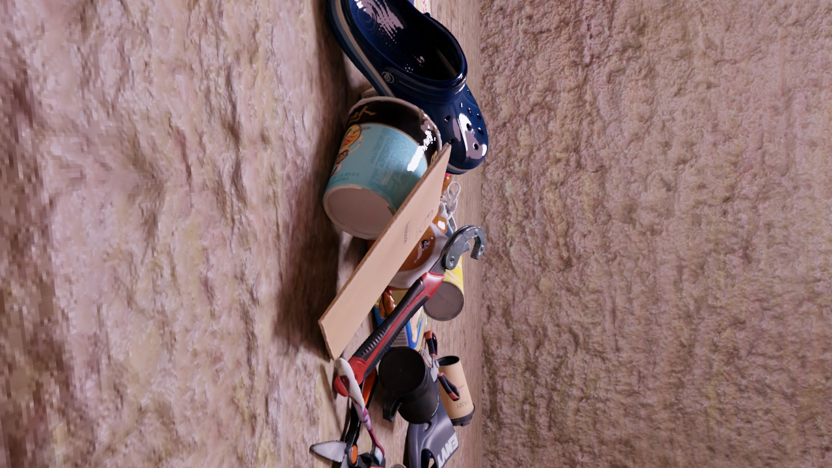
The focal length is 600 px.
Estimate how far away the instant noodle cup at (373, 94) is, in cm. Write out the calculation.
Opposite edges: (362, 90), (452, 174)
Physical size across the view ≈ 15.7 cm
Size in the image = √((452 − 362)² + (174 − 90)²) = 123 px
Distance = focal length × physical size ÷ size in the image = 600 × 15.7 ÷ 123 = 76.6 cm
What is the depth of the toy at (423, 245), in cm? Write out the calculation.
Opposite edges: (458, 183), (385, 318)
Physical size across the view ≈ 20.0 cm
Size in the image = √((458 − 385)² + (318 − 183)²) = 153 px
Distance = focal length × physical size ÷ size in the image = 600 × 20.0 ÷ 153 = 78.4 cm
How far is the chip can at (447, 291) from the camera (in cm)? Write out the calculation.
Opposite edges: (461, 259), (426, 313)
Physical size across the view ≈ 11.2 cm
Size in the image = √((461 − 426)² + (313 − 259)²) = 64 px
Distance = focal length × physical size ÷ size in the image = 600 × 11.2 ÷ 64 = 105.0 cm
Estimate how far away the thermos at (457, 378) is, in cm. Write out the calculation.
Opposite edges: (444, 356), (464, 425)
Physical size across the view ≈ 16.2 cm
Size in the image = √((464 − 444)² + (425 − 356)²) = 72 px
Distance = focal length × physical size ÷ size in the image = 600 × 16.2 ÷ 72 = 135.0 cm
